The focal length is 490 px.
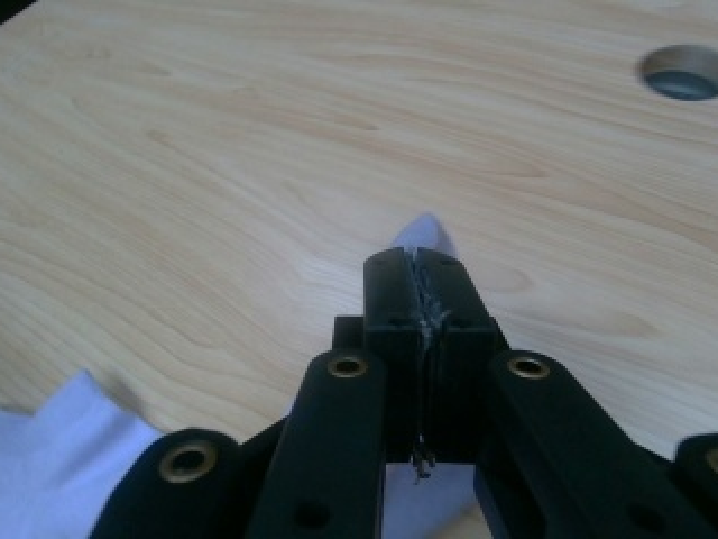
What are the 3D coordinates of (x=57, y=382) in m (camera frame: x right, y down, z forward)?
(-0.140, 0.053, 0.226)

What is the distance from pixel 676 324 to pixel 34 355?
28.8 centimetres

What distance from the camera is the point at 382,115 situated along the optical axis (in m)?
0.290

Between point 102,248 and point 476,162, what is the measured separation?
209mm

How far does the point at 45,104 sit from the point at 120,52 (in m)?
0.070

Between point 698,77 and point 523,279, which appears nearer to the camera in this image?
point 523,279

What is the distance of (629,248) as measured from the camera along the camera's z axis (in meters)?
0.214

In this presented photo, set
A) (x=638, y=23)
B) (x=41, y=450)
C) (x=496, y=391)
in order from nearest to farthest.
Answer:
(x=496, y=391) < (x=41, y=450) < (x=638, y=23)

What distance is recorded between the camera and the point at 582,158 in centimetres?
24.7

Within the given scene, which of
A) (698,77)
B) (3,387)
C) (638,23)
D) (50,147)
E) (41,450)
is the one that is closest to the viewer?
(41,450)

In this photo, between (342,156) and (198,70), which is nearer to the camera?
(342,156)

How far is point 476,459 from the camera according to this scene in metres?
0.080

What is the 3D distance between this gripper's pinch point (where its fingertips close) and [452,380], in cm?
3.8

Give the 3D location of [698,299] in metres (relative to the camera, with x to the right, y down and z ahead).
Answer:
(0.138, 0.012, 0.195)

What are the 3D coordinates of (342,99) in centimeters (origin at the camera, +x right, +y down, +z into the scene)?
(-1.0, -10.6, 30.6)

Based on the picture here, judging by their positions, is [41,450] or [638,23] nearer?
[41,450]

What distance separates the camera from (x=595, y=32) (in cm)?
30.0

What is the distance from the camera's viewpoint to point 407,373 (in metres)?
0.079

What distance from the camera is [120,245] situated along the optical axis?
0.267 meters

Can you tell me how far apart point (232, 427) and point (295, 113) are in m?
0.195

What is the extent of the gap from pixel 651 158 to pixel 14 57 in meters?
0.492

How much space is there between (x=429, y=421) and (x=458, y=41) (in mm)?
300

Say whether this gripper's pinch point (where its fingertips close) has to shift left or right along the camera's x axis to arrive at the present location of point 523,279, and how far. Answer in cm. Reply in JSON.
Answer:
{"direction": "right", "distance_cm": 6.3}

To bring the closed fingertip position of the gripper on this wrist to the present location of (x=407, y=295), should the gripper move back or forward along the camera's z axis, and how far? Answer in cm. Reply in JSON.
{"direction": "back", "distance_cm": 2.5}

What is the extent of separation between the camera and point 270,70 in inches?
13.26

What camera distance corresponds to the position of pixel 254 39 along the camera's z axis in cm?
36.3

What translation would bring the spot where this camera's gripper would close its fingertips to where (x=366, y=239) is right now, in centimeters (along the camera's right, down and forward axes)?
(-0.5, -2.1, 12.9)
